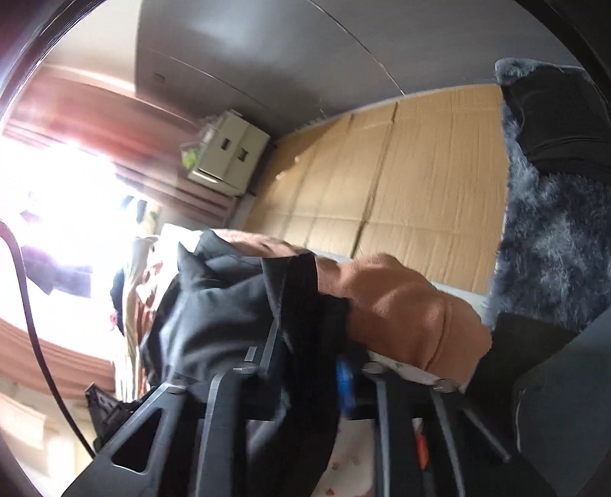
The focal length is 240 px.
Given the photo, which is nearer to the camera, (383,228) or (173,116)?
(383,228)

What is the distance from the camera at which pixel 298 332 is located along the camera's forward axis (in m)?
0.100

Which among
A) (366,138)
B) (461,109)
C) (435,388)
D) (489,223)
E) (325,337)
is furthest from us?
(366,138)

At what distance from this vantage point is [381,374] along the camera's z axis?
74mm

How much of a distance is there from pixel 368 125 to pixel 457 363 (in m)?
0.953

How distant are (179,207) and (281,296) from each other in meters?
1.583

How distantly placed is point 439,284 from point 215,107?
1514mm

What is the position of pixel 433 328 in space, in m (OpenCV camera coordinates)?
(0.072, 0.038, 0.119)

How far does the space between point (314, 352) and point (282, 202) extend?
109.3 centimetres

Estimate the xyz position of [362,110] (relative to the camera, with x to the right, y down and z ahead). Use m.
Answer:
(0.240, -0.678, 0.874)

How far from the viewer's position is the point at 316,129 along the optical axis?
1.106 metres

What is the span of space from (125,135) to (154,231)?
0.738 m

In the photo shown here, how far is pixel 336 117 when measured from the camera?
1.007 metres

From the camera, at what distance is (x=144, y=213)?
135.9 centimetres

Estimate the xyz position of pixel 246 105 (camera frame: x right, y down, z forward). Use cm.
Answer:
(-35.7, -90.0, 110.3)

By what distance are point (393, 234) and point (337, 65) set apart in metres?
0.711

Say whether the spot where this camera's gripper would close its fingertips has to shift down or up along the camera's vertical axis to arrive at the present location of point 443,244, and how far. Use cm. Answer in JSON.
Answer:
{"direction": "up", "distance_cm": 8.2}

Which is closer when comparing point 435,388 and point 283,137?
point 435,388

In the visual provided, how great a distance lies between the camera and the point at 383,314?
0.415 feet

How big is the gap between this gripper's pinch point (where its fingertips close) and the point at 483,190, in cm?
56.7

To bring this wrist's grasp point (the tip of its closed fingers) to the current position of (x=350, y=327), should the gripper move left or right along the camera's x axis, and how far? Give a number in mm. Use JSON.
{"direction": "right", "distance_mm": 22}

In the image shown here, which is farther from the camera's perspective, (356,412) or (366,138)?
(366,138)

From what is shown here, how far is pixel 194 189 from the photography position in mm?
1375

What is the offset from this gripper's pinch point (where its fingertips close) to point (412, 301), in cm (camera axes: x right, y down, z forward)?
(6.1, -1.3, 0.2)

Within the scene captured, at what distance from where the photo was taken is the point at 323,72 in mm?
747

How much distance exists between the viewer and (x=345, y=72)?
710 millimetres

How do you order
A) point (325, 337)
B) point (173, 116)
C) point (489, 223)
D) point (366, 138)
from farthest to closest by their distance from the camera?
point (173, 116)
point (366, 138)
point (489, 223)
point (325, 337)
